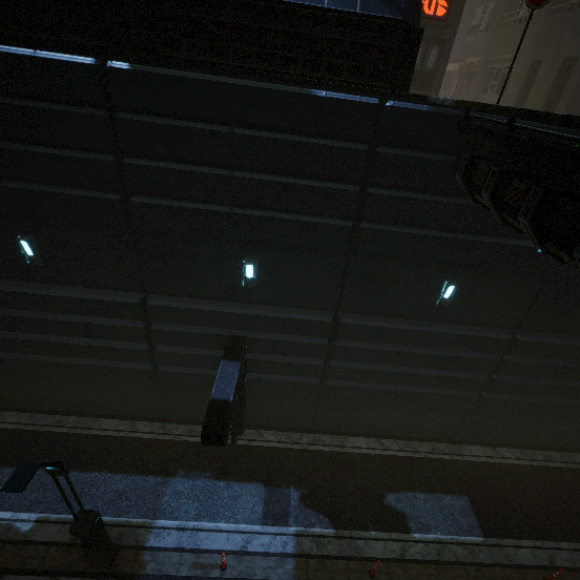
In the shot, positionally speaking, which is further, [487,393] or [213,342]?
[487,393]

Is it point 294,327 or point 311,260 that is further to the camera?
point 294,327

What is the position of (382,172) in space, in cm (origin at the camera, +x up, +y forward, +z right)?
(283, 817, 227)

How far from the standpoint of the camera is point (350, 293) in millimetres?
10251

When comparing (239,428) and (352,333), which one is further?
(239,428)

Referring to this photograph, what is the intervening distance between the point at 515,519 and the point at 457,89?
3216 cm

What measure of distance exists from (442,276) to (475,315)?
198 centimetres

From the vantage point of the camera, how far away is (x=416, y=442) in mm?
13694

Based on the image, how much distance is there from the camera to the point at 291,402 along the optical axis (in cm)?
1294

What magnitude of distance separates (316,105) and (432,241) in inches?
178

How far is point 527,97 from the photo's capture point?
2004 centimetres

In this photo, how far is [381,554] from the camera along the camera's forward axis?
33.5 feet

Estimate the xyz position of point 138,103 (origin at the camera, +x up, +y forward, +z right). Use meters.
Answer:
(4.06, 7.65, -3.30)

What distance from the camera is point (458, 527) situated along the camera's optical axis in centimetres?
1099

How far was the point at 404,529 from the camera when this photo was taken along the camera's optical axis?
427 inches

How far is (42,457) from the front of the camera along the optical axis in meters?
12.0

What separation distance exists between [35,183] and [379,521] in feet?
46.9

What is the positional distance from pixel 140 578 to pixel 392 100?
1413 cm

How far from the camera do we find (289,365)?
11.6 m

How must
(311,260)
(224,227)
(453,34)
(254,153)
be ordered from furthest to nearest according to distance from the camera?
1. (453,34)
2. (311,260)
3. (224,227)
4. (254,153)

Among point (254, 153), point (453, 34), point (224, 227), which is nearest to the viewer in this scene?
point (254, 153)

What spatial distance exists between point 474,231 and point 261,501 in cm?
1086

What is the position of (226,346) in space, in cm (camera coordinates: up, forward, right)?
(-176, 1047, -195)
